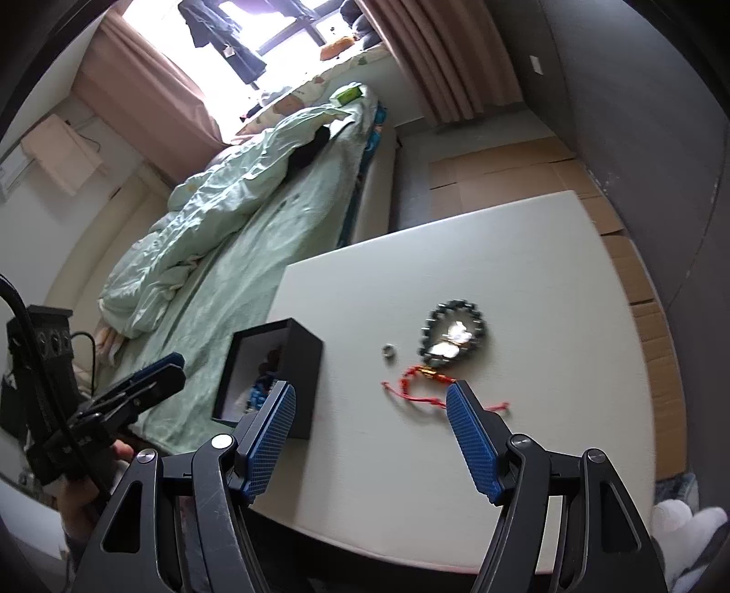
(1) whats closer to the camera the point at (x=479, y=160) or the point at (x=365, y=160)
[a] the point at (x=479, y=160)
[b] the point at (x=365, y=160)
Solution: b
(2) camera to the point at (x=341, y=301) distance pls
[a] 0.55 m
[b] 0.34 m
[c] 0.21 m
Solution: b
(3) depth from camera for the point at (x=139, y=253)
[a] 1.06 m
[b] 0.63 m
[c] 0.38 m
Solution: a
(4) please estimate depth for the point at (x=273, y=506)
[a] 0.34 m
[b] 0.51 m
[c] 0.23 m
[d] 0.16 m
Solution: c
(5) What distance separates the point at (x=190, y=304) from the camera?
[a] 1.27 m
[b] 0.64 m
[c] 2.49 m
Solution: b
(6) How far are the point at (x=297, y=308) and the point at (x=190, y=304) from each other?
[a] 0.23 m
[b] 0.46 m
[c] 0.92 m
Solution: b
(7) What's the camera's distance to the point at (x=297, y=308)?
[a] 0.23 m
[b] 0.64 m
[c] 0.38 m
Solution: c
